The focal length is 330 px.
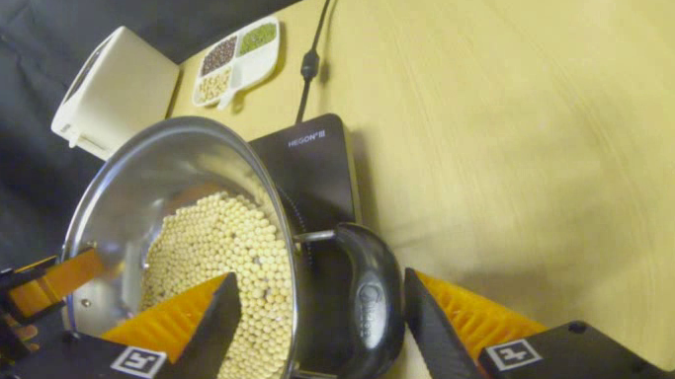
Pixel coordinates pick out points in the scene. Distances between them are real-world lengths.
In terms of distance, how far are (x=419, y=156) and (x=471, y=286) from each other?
133 millimetres

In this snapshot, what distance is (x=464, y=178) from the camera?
24.6cm

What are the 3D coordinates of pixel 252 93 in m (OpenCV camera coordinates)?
(-0.115, -0.147, 0.400)

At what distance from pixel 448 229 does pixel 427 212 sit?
0.94 inches

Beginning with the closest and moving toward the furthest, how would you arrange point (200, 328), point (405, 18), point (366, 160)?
point (200, 328) → point (366, 160) → point (405, 18)

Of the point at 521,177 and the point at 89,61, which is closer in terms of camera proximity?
the point at 521,177

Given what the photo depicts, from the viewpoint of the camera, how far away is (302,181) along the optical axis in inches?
9.46

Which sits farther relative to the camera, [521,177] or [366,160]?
[366,160]

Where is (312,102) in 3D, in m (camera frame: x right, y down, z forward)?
(-0.028, -0.113, 0.350)

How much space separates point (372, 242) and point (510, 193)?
0.145 m

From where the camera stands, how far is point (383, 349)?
4.72 inches

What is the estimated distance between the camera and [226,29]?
0.467m

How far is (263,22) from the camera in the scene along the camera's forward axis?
0.433 metres

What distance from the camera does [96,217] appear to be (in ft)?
0.789

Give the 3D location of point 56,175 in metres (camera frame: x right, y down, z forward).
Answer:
(-0.727, -0.013, 0.588)

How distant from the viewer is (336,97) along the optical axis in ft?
1.108

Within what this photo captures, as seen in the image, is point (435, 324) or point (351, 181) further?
point (351, 181)

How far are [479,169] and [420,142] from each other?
2.41 inches

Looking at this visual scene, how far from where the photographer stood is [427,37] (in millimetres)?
310

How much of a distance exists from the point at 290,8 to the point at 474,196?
1.458ft

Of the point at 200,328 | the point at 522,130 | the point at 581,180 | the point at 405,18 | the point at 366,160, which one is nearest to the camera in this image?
the point at 200,328

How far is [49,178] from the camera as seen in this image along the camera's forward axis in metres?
0.578

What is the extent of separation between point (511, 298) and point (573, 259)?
5.7 cm
